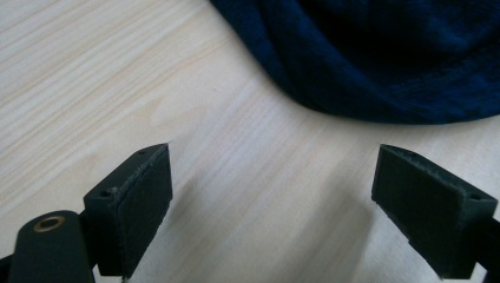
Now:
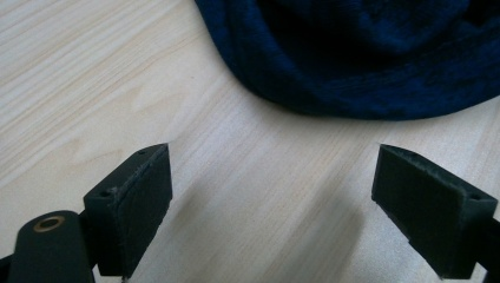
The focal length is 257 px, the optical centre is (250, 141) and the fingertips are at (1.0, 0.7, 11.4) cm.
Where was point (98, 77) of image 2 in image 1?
[115, 88]
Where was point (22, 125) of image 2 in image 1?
[37, 139]
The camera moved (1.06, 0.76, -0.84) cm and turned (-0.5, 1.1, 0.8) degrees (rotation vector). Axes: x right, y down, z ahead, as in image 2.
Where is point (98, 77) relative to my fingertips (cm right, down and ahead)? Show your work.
Same point in image 1: (115, 88)
Lens distortion: small
With the camera's turn undone = (115, 88) rotated by (0.5, -1.1, -0.8) degrees = (108, 87)
Disparity in x = 108 − 98 = 10 px
Pixels from centre = 108 − 250 = -142 px
Depth = (focal length × move right − pixels from centre × move ahead) / disparity = (257 × 1.06 − (-142) × (-0.84)) / 10 = (272.42 − 119.28) / 10 = 153.14 / 10 = 15.3 cm
Right of the camera = (x − centre x) × depth / focal length = (98 − 250) × 15.3 / 257 = -9.0 cm
Down from the camera = (y − centre y) × depth / focal length = (77 − 141) × 15.3 / 257 = -3.8 cm
Offset = (right, down, depth) − fingertips = (-9.0, -3.8, 15.3) − (1.0, 0.7, 11.4) = (-10.0, -4.5, 3.9) cm
Between the fingers? no
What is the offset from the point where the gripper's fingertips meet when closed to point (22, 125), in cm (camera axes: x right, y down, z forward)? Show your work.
Same point in image 1: (37, 139)
Lens distortion: small
With the camera's turn undone = (37, 139) rotated by (0.5, -1.1, -0.8) degrees = (29, 140)
Disparity in y = 140 − 125 = 15 px
Pixels from centre = 140 − 141 = -1 px
Depth = (focal length × move down − pixels from centre × move ahead) / disparity = (257 × 0.76 − (-1) × (-0.84)) / 15 = (195.32 − 0.84) / 15 = 194.48 / 15 = 13.0 cm
Right of the camera = (x − centre x) × depth / focal length = (22 − 250) × 13.0 / 257 = -11.5 cm
Down from the camera = (y − centre y) × depth / focal length = (125 − 141) × 13.0 / 257 = -0.8 cm
Offset = (right, down, depth) − fingertips = (-11.5, -0.8, 13.0) − (1.0, 0.7, 11.4) = (-12.5, -1.5, 1.6) cm
Between the fingers? no
